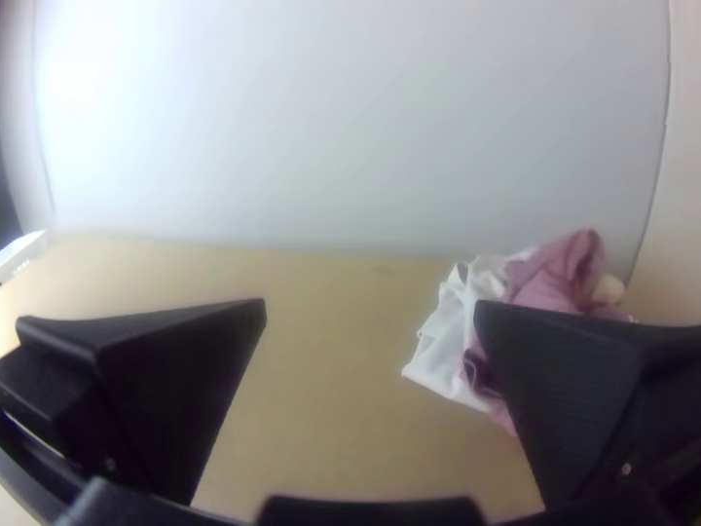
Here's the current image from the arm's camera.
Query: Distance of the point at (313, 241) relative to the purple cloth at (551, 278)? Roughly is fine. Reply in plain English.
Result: The Euclidean distance from the purple cloth at (551, 278) to the point at (313, 241) measures 494mm.
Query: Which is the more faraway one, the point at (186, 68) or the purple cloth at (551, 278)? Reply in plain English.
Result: Of the point at (186, 68) and the purple cloth at (551, 278), the one sitting further away is the point at (186, 68).
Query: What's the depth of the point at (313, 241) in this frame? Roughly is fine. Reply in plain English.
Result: From the lens, the point at (313, 241) is about 714mm away.
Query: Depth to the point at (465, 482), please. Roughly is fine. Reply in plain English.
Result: In this image, the depth of the point at (465, 482) is roughly 233mm.
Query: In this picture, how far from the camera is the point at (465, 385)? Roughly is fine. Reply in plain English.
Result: The estimated depth of the point at (465, 385) from the camera is 298mm.
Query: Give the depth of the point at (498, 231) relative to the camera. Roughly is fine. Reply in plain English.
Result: Seen from the camera, the point at (498, 231) lies at a depth of 629mm.
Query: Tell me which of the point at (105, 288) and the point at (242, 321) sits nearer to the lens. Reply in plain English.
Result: Checking the point at (105, 288) against the point at (242, 321), the one with less depth is the point at (242, 321).
